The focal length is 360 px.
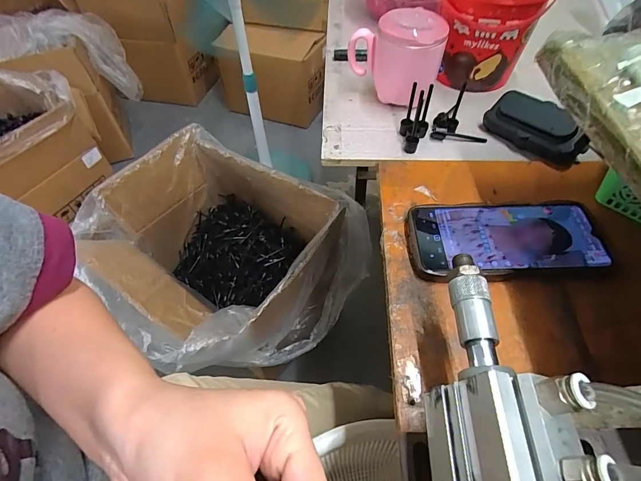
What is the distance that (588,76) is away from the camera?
24.0cm

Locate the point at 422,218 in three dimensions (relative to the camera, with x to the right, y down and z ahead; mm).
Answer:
(96, -21, 338)

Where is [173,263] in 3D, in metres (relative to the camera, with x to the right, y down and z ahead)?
(-0.416, 0.066, 1.019)

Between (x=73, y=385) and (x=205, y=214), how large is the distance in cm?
88.5

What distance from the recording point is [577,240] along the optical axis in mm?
314

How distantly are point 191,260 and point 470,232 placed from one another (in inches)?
33.84

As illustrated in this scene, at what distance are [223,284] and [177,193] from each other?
0.879ft

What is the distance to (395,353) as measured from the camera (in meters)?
0.278

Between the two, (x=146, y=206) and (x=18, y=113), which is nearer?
(x=146, y=206)

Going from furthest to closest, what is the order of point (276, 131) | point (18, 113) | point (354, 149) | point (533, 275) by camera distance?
point (276, 131)
point (18, 113)
point (354, 149)
point (533, 275)

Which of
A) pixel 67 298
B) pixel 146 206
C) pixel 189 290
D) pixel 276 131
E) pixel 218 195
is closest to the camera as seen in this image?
pixel 67 298

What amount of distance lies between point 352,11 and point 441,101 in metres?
0.282

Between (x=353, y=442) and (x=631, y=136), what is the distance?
37.1 cm

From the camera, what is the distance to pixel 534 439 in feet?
0.516

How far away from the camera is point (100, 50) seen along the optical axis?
1346mm

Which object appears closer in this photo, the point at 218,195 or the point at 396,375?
the point at 396,375

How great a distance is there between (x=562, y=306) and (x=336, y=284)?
46.9 centimetres

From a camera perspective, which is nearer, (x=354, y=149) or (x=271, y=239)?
(x=354, y=149)

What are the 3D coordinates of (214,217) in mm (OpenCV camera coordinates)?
(-299, -64, 1019)

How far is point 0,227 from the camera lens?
0.699 ft

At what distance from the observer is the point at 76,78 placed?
1.284m

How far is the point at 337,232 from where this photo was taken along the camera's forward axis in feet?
2.329

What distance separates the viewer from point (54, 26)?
4.347 feet
